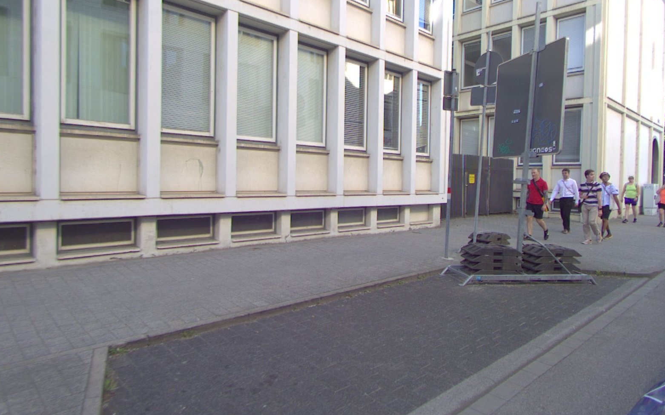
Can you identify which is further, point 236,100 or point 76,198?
point 236,100

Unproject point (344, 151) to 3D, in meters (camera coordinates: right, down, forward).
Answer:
(0.24, -1.15, 8.86)

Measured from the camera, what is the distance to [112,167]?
19.6 ft

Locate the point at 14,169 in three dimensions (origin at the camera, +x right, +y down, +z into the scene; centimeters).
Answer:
(-399, -46, 515)

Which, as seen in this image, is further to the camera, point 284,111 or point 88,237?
point 284,111

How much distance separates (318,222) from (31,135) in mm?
5281

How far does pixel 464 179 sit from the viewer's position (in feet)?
46.2

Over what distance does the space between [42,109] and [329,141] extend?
5.18m

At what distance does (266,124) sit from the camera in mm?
7845

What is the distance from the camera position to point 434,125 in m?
11.5

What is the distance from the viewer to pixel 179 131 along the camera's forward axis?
664 cm

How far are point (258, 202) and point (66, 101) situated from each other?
10.7ft

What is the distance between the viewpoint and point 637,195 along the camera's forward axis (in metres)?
19.0

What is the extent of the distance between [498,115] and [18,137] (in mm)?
7250

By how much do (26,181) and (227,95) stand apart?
308 centimetres

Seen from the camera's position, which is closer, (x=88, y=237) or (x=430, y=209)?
(x=88, y=237)

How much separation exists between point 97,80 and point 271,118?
2974 mm

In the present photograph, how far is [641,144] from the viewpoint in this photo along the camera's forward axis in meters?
18.9

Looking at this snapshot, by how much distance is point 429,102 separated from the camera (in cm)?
1147

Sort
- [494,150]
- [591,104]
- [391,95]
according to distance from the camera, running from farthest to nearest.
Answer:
[591,104] → [391,95] → [494,150]

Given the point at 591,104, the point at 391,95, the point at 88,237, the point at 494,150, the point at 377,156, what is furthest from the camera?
the point at 591,104

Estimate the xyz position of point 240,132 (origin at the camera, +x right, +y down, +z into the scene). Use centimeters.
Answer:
(-165, -130, 745)

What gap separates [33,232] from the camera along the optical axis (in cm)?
535
